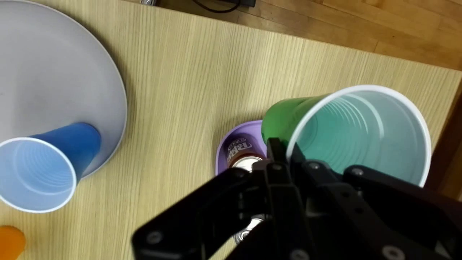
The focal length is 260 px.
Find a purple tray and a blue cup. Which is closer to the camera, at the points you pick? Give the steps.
Purple tray: pixel (251, 127), depth ≈ 42.8 cm
Blue cup: pixel (45, 159), depth ≈ 35.8 cm
Compare the depths: 35.8 < 42.8
Closer to the camera: blue cup
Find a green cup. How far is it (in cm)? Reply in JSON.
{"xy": [358, 125], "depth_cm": 20.5}
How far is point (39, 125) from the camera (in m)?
0.398
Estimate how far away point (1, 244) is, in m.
0.413
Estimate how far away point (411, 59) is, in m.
1.233
